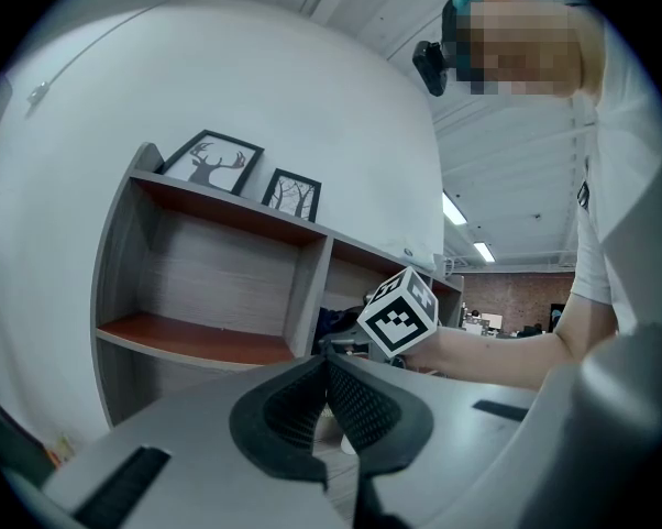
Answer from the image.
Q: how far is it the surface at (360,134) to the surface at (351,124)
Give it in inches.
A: 1.8 in
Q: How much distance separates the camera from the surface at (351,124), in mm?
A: 472 mm
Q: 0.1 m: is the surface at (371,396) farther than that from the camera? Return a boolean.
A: False
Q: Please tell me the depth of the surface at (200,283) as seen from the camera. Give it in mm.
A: 264 mm
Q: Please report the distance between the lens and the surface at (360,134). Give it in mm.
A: 486 mm
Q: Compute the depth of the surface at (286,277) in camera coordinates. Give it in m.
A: 0.347 m
